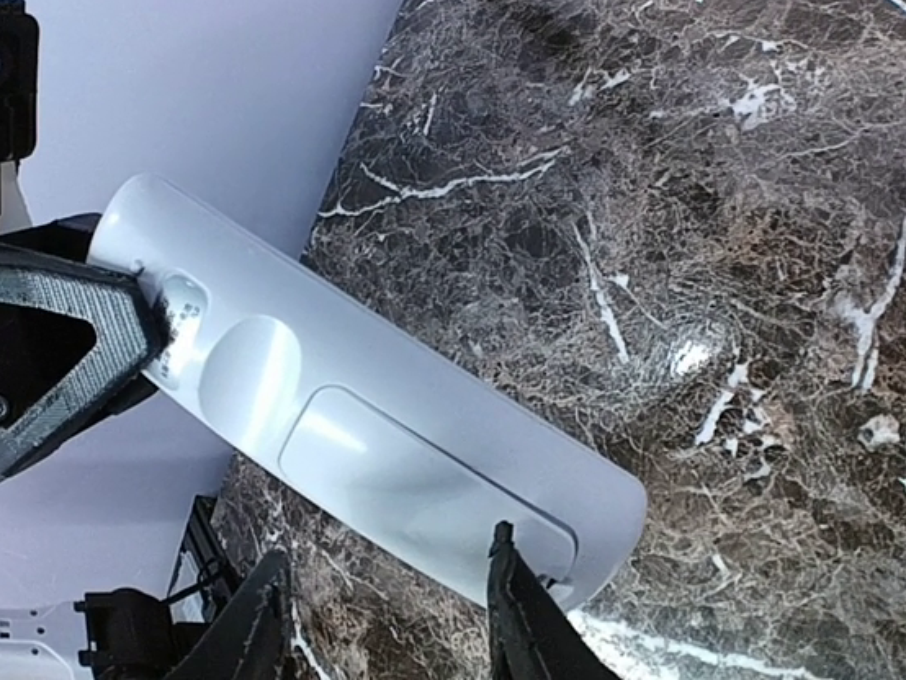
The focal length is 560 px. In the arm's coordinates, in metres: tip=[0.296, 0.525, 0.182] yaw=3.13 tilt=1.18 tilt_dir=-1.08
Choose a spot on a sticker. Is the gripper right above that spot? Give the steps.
Sticker: pixel (182, 304)
Spot straight below the gripper: (448, 571)
Gap right in the picture ≈ -0.021 m
Gap up in the picture ≈ 0.051 m
Picture right, in the arm's axes = (cos(yaw), sin(yaw)) = (cos(3.13), sin(3.13)) = (-1.000, 0.012)
Picture up, in the arm's axes = (-sin(yaw), cos(yaw)) = (-0.012, -1.000)
Move = gap right * picture right + gap up * picture up = -0.021 * (-1.000, 0.012) + 0.051 * (-0.012, -1.000) = (0.020, -0.051) m
New position = tip + move = (0.296, 0.525) + (0.020, -0.051) = (0.316, 0.474) m
Distance to move = sqrt(0.020^2 + (-0.051)^2) = 0.055 m
Lined up (within 0.02 m)? 0.055 >= 0.02, so no
